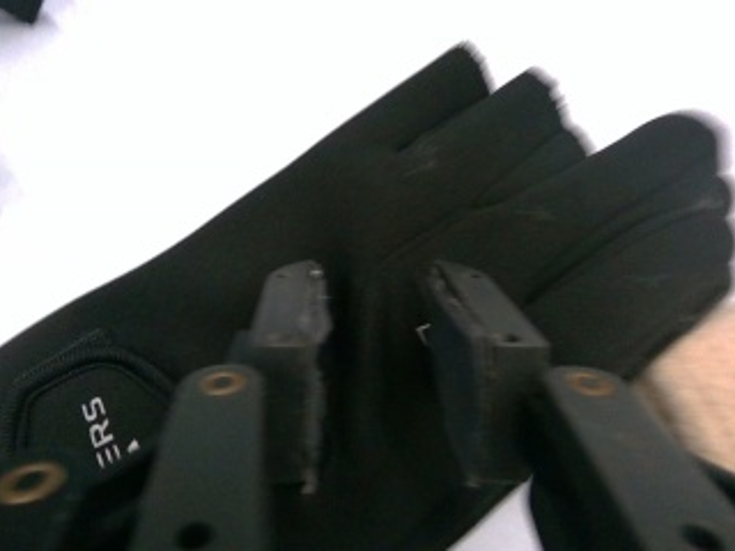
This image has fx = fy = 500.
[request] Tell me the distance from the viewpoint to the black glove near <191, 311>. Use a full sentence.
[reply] The estimated depth of the black glove near <191, 311> from the camera is 14.4cm.
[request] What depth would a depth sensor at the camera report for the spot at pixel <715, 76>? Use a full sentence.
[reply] The depth of the spot at pixel <715, 76> is 20.1cm.
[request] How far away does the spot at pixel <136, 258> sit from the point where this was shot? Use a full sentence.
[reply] Seen from the camera, the spot at pixel <136, 258> lies at a depth of 15.9cm.
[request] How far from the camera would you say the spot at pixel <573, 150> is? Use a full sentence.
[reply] From the lens, the spot at pixel <573, 150> is about 17.1cm away.
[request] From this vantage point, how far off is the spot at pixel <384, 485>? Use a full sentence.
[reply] As far as I can tell, the spot at pixel <384, 485> is 11.4cm from the camera.
